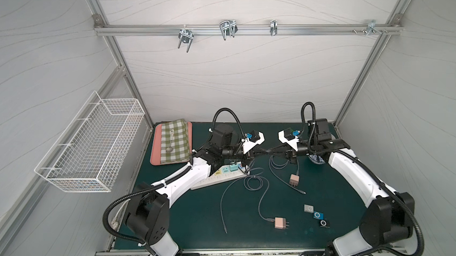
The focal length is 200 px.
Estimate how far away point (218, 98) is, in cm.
117.4
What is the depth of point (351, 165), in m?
0.541
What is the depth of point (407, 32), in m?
0.785
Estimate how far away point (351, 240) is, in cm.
57.2
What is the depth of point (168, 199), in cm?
45.6
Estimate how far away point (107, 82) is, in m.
0.839
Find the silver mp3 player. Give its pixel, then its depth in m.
(307, 208), 0.890 m
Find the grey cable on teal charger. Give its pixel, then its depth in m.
(221, 217), 0.874 m
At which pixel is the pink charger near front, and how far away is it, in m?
(280, 223), 0.828 m
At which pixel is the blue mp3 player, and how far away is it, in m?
(317, 215), 0.864 m
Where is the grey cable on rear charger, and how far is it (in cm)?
(270, 158), 106.0 cm
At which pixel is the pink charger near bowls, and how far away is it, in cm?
(294, 179), 97.5 cm
